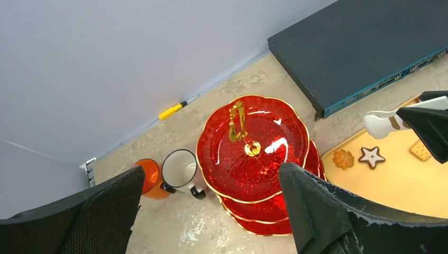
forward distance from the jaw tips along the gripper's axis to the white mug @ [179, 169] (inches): 8.6
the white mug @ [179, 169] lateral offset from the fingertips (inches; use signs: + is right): -4.2
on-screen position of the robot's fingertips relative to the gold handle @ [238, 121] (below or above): below
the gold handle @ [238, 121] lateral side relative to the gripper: right
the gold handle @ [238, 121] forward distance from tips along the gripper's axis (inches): 6.2
